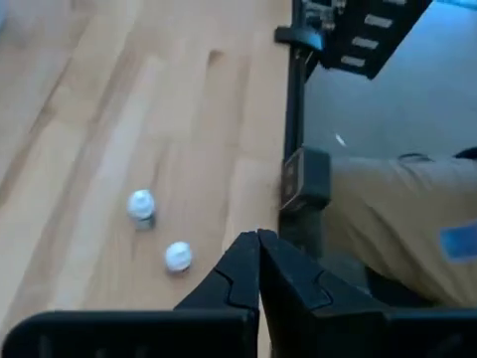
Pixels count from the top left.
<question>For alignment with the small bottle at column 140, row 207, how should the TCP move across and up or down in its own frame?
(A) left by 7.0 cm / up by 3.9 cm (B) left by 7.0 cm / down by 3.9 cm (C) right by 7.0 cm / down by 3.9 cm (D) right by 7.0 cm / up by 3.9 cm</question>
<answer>(B) left by 7.0 cm / down by 3.9 cm</answer>
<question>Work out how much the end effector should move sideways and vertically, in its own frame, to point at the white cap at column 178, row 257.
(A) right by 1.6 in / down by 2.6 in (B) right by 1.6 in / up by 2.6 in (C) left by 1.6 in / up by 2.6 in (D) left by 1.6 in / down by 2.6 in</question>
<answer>(D) left by 1.6 in / down by 2.6 in</answer>
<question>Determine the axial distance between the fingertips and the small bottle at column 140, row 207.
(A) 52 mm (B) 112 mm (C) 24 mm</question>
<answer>(B) 112 mm</answer>
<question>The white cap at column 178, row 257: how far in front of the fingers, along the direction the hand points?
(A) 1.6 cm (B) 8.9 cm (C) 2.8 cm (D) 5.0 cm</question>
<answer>(B) 8.9 cm</answer>
